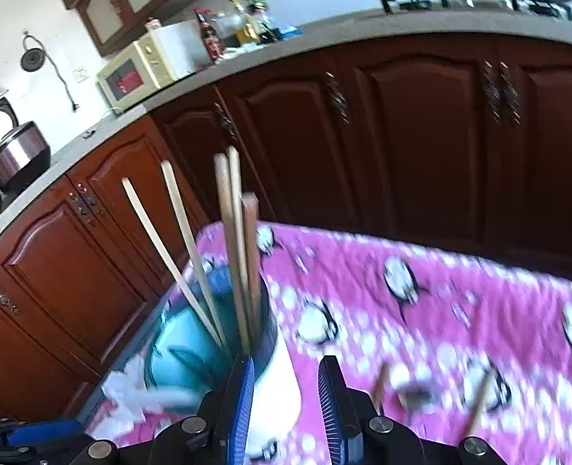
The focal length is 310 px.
Q: Camera-to-holder at (222, 332) range? Answer in mm.
A: 265 mm.
Q: What depth would a depth sensor at the camera report for the chopsticks at (237, 251)? Answer in mm.
A: 211 mm.
Q: If I'm looking through this camera, how far away is point (110, 259)? Answer in mm.
A: 1049 mm.
